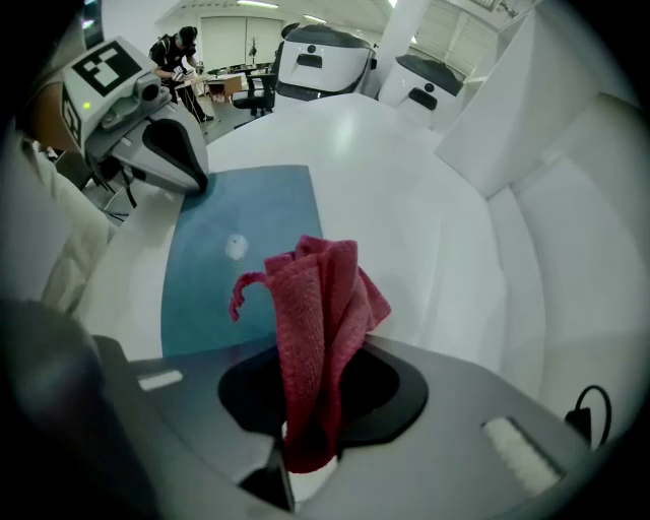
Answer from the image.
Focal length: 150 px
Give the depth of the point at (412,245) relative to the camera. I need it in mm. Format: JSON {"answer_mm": 173}
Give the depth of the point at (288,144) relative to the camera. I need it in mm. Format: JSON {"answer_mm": 202}
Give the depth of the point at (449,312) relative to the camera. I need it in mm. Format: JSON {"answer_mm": 147}
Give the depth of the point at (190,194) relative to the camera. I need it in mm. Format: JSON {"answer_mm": 134}
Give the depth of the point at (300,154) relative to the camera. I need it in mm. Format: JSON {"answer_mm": 196}
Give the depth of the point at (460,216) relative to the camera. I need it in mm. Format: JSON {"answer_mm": 231}
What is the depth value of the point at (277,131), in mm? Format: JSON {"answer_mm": 215}
